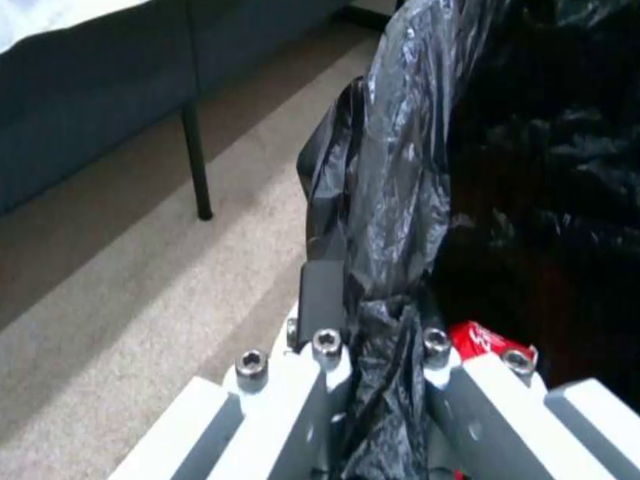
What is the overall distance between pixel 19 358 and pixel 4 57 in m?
0.31

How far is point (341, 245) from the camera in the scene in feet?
0.44

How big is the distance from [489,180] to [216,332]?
43.9 cm

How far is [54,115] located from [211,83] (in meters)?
0.24

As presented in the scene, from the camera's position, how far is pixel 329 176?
0.15 m

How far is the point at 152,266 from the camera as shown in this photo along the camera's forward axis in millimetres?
620

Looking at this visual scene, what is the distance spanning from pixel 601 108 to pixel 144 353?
537 millimetres

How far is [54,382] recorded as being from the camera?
0.48 metres

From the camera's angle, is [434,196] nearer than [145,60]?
Yes

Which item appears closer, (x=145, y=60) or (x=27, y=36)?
(x=27, y=36)

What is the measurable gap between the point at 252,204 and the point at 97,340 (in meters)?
0.32

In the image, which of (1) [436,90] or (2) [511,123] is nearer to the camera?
(1) [436,90]

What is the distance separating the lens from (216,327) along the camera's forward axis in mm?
554

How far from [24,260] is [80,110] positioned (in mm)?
308

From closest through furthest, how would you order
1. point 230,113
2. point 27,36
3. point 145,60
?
point 27,36 < point 145,60 < point 230,113

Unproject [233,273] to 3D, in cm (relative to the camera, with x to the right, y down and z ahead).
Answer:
(-14.5, 4.1, 62.3)

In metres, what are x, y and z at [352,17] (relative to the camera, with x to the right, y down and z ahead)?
(0.121, -0.627, 1.415)

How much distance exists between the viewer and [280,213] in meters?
0.73

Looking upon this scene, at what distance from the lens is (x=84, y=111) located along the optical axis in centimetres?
43.7

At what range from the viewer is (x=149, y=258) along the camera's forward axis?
0.63 meters

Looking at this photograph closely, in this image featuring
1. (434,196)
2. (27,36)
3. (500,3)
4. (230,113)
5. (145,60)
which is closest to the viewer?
(434,196)

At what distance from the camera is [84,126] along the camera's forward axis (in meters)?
0.44

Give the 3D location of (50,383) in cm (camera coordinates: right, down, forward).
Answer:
(-35.3, 14.1, 48.1)
